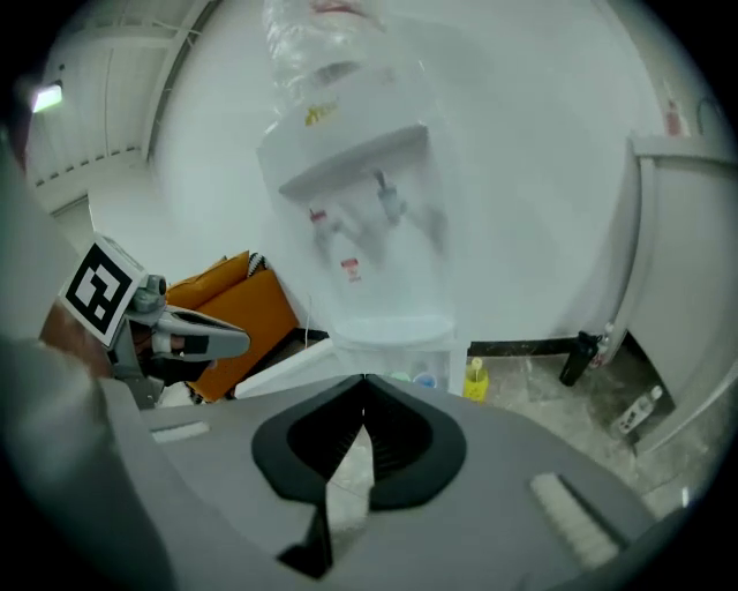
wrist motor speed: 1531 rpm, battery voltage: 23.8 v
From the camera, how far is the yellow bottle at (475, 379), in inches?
19.8 inches.
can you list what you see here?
a water dispenser, a gripper with a square marker, something orange, a few bottles on the floor and a white cabinet-like unit.
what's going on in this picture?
a gripper camera is facing a white water dispenser against a white wall, with another gripper carrying a black and white marker off to the left.
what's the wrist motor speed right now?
the wrist motor speed is 1531 rpm.
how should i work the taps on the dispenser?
press gently, with a cup underneath
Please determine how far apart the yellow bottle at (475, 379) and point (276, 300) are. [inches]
40.5 inches.
